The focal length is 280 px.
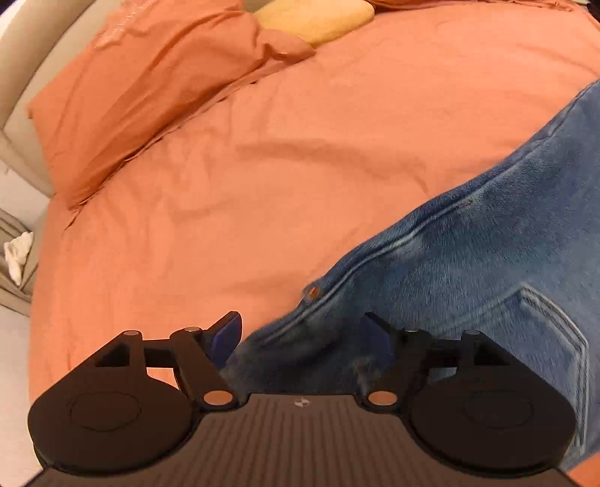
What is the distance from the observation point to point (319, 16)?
1.205 feet

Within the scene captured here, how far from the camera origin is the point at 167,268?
0.905ft

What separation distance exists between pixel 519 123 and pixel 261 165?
266mm

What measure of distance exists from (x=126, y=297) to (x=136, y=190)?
0.206 m

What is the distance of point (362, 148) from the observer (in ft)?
0.766

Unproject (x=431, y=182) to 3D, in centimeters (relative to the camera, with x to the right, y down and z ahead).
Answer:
(9.8, -5.0, 19.2)

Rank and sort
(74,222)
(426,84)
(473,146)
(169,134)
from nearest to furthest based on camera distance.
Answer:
1. (473,146)
2. (426,84)
3. (169,134)
4. (74,222)

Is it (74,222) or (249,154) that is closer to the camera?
(249,154)

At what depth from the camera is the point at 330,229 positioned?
0.697 ft

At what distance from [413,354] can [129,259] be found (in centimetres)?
36.1

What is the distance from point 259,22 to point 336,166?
43.4 centimetres

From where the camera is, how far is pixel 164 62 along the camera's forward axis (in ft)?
1.193

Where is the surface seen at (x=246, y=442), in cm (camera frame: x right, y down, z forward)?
(-1.1, 3.8, 4.4)

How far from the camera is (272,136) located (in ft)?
0.964

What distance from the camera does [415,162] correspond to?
0.206m

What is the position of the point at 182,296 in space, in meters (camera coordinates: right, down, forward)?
(-0.118, 0.047, 0.248)

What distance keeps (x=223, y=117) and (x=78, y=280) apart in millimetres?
382

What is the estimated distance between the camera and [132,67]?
359 millimetres

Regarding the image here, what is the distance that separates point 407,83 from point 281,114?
155 mm

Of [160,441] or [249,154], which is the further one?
[249,154]

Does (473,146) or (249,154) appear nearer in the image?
(473,146)

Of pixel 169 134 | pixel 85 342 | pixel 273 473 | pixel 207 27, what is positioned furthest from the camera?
pixel 169 134

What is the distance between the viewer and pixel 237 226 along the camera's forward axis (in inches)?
10.10
